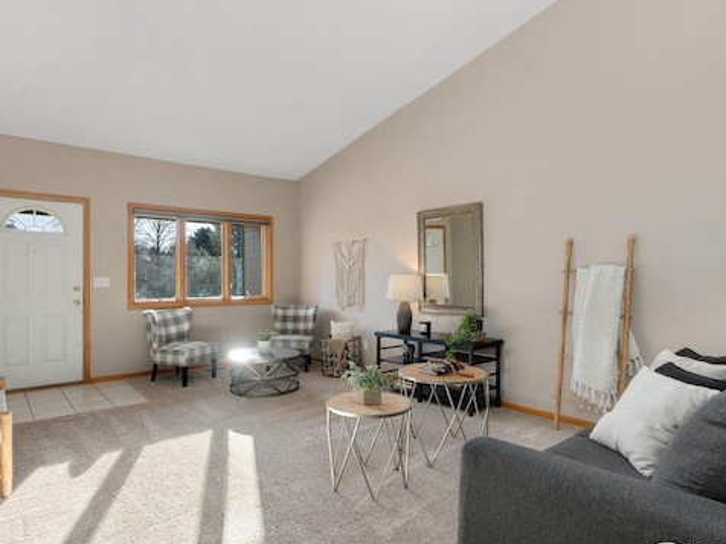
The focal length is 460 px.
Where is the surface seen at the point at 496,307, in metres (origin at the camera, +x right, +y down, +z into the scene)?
(1.21, 0.33, 4.23)

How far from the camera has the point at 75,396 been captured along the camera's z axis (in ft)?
13.9

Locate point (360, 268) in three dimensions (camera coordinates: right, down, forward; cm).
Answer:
(-4, -3, 556)

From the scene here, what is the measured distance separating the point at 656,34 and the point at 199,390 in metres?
4.81

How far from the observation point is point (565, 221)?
3783mm

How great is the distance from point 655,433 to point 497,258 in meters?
2.53

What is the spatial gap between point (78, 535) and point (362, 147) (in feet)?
15.4

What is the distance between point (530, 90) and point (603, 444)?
3.03 metres

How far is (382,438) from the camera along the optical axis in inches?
129

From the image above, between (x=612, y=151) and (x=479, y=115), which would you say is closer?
(x=612, y=151)

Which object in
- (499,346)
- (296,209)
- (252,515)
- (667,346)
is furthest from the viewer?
(296,209)

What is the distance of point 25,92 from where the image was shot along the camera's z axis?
150 inches

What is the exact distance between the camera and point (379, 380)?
96.5 inches

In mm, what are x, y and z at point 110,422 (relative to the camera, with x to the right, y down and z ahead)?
(-2008, 1201, 3492)

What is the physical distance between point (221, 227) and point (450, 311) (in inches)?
126

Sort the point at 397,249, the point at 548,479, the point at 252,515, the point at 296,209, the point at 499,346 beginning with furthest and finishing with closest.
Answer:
the point at 296,209 > the point at 397,249 > the point at 499,346 > the point at 252,515 > the point at 548,479

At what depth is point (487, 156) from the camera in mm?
4305

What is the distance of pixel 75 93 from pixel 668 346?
5104mm

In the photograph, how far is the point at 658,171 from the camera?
332 centimetres

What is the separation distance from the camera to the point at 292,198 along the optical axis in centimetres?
655

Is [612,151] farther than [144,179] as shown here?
No

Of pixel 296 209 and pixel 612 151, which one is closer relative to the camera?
pixel 612 151

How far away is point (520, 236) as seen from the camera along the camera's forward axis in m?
4.06
